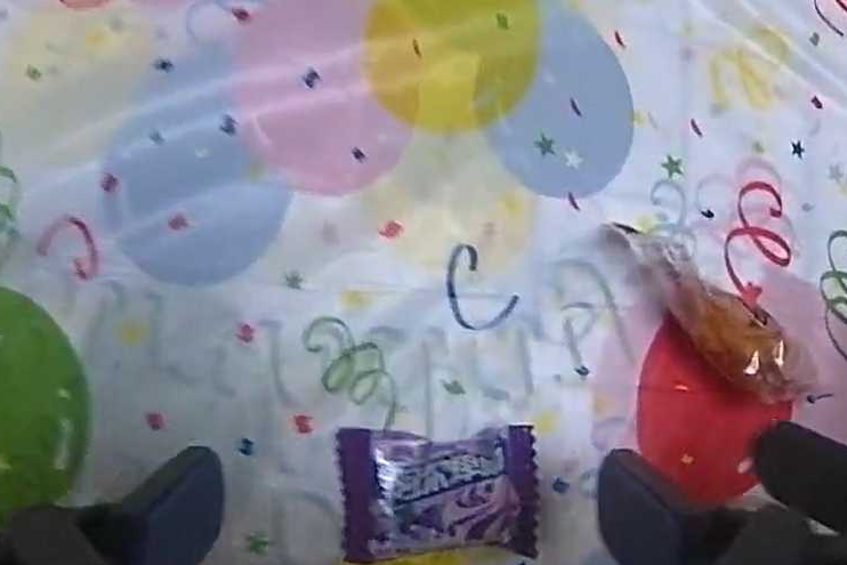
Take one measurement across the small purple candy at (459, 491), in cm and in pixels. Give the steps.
Actual size ~ 4.2 cm
Opposite edges: (344, 496), (538, 489)
Size in pixels = sqrt((538 - 344)**2 + (496 - 489)**2) = 194 px
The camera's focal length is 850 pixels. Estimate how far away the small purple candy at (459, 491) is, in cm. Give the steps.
Distance from the camera = focal length * actual size / size in pixels = 850 * 4.2 / 194 = 18.4 cm
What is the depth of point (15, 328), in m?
0.171
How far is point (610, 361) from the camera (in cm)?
19.2
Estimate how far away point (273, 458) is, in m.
0.175
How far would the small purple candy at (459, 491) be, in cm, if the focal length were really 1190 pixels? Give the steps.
Distance from the camera = focal length * actual size / size in pixels = 1190 * 4.2 / 194 = 25.8 cm
